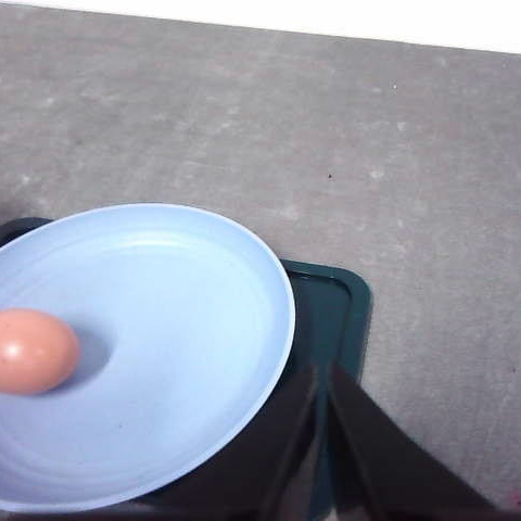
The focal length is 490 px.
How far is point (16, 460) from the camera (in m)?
0.231
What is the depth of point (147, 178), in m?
0.405
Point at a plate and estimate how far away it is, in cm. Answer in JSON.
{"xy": [174, 297], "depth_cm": 30.6}
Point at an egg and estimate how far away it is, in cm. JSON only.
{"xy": [22, 352], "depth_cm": 23.9}
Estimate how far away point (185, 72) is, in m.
0.537
